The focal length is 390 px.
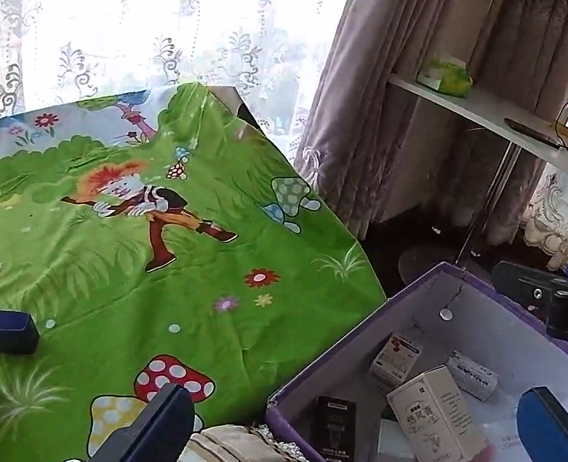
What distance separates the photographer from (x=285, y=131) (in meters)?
1.20

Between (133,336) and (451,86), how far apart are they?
1.00 m

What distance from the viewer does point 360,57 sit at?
0.93 metres

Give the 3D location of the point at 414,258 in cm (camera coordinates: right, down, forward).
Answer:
(52.7, 10.6, 153.0)

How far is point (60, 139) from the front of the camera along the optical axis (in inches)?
22.90

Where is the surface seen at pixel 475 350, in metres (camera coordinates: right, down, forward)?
(0.251, 0.157, 0.458)

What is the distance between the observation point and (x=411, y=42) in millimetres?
1005

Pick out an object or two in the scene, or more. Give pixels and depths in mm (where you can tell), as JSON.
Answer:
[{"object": "green cartoon-printed cloth", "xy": [119, 278], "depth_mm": 372}, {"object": "dark blue small case", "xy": [11, 332]}]

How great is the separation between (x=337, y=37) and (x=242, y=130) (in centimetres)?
63.4

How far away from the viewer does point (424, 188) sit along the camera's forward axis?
1.70 meters

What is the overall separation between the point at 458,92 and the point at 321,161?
0.44 m

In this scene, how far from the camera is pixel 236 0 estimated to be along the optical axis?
0.81 metres

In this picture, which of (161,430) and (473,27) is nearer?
(161,430)

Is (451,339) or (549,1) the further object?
(549,1)

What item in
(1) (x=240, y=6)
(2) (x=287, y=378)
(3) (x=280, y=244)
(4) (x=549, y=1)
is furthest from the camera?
(4) (x=549, y=1)

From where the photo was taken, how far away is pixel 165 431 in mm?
90

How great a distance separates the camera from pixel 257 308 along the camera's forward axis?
365 mm

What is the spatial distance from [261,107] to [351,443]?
0.91 metres
